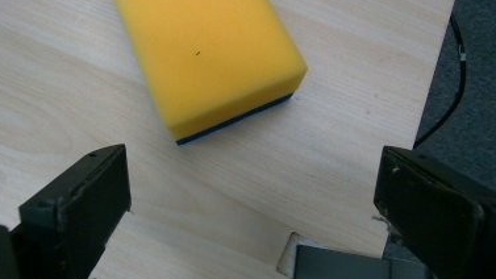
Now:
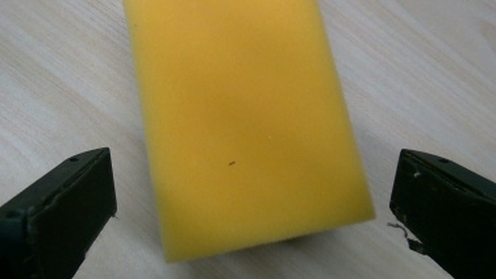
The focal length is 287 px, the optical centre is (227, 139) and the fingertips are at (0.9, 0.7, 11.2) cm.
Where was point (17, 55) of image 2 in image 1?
[26, 42]
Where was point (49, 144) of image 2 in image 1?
[63, 98]
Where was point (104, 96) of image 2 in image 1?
[99, 56]
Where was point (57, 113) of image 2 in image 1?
[64, 75]
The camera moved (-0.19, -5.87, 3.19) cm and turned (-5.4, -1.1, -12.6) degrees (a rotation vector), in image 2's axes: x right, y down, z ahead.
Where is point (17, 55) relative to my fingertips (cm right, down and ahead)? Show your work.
Same point in image 1: (26, 42)
Lens distortion: small
Without the rotation = (26, 42) rotated by (5.4, 1.1, 12.6) degrees = (55, -31)
Disparity in y = -31 − 55 = -86 px
Pixels from centre = -31 − 139 = -170 px
Depth = (focal length × move down − pixels from centre × move ahead) ÷ disparity = (287 × (-5.87) − (-170) × 3.19) ÷ (-86) = (-1684.69 − (-542.3)) ÷ (-86) = -1142.39 ÷ (-86) = 13.3 cm
Right of the camera = (x − centre x) × depth ÷ focal length = (17 − 227) × 13.3 ÷ 287 = -9.7 cm
Down from the camera = (y − centre y) × depth ÷ focal length = (55 − 139) × 13.3 ÷ 287 = -3.9 cm
Offset = (right, down, depth) − fingertips = (-9.7, -3.9, 13.3) − (0.9, 0.7, 11.2) = (-10.6, -4.6, 2.1) cm
Would the fingertips close on that exact spot? no
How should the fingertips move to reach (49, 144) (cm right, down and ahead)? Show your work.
Same point in image 1: (63, 98)
Lens distortion: small
Without the rotation = (63, 98) rotated by (5.4, 1.1, 12.6) degrees = (82, 36)
Disparity in y = 36 − 144 = -108 px
Pixels from centre = 36 − 139 = -103 px
Depth = (focal length × move down − pixels from centre × move ahead) ÷ disparity = (287 × (-5.87) − (-103) × 3.19) ÷ (-108) = (-1684.69 − (-328.57)) ÷ (-108) = -1356.12 ÷ (-108) = 12.6 cm
Right of the camera = (x − centre x) × depth ÷ focal length = (49 − 227) × 12.6 ÷ 287 = -7.8 cm
Down from the camera = (y − centre y) × depth ÷ focal length = (144 − 139) × 12.6 ÷ 287 = 0.2 cm
Offset = (right, down, depth) − fingertips = (-7.8, 0.2, 12.6) − (0.9, 0.7, 11.2) = (-8.7, -0.5, 1.4) cm
Would the fingertips close on that exact spot? no
